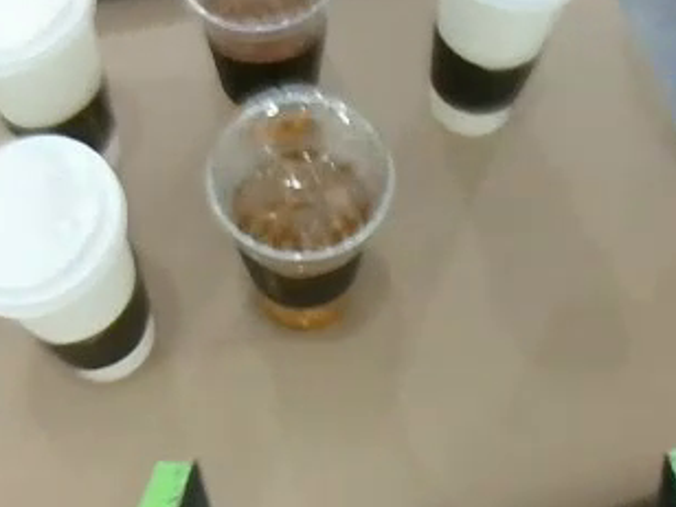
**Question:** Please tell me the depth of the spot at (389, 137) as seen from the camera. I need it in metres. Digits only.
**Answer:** 0.566

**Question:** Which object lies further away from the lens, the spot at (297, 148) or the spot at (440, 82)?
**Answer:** spot at (440, 82)

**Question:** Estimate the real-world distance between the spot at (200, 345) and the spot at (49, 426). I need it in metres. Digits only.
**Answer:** 0.111

